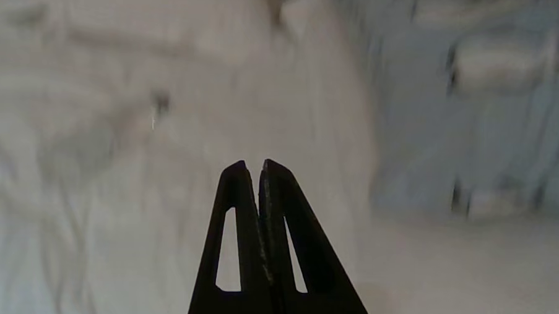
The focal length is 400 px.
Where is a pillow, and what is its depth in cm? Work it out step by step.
Position in the image: (187, 7)
Edges: (65, 13), (270, 13)
Apparent size = 270 − 65 = 205 px
Physical size ≈ 40.1 cm
Depth = focal length × physical size / apparent size = 400 × 40.1 / 205 = 78.2 cm
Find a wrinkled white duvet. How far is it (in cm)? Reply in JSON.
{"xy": [12, 279], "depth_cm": 45.0}
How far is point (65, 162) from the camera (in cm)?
55.1
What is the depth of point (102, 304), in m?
0.445
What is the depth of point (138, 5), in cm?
75.3
